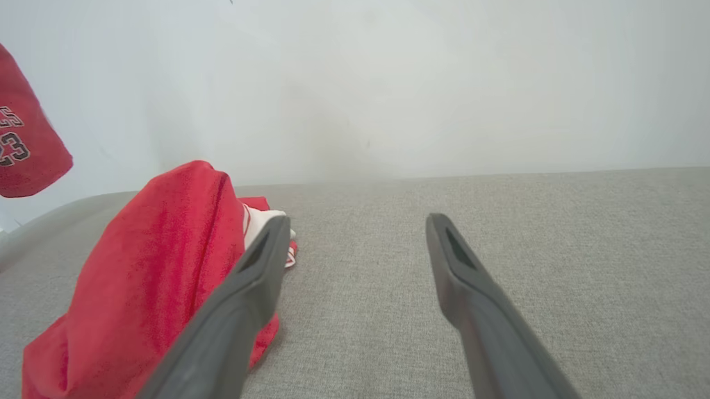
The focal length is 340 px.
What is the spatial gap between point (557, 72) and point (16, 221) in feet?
4.318

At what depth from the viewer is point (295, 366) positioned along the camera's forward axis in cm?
21.1

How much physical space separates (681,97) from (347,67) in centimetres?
48.0

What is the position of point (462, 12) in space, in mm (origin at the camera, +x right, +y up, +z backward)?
(149, 259, -454)

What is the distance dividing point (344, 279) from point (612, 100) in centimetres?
47.1

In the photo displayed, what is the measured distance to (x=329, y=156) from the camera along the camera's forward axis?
0.609m

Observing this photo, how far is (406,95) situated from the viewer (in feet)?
1.726

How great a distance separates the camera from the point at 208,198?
229 millimetres

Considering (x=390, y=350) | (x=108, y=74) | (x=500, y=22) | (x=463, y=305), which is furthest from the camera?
(x=108, y=74)

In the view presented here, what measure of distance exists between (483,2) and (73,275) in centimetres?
57.4

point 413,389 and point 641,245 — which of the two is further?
point 641,245

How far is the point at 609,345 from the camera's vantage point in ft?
0.607

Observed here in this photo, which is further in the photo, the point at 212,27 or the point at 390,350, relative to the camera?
the point at 212,27

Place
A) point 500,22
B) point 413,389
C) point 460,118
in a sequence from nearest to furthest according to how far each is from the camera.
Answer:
1. point 413,389
2. point 500,22
3. point 460,118

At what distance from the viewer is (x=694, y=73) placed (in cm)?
41.9

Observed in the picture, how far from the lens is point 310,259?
11.63 inches

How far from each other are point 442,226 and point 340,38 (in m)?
0.482

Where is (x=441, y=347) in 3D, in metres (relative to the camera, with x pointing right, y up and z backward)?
(0.052, -0.089, -0.203)

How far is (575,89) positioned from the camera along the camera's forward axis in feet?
1.527

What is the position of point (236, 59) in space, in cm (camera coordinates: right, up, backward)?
(-19.6, 23.2, -56.1)

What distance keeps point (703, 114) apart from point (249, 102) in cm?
69.7

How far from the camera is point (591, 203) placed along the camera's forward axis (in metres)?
0.308

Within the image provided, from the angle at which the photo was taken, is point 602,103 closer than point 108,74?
Yes
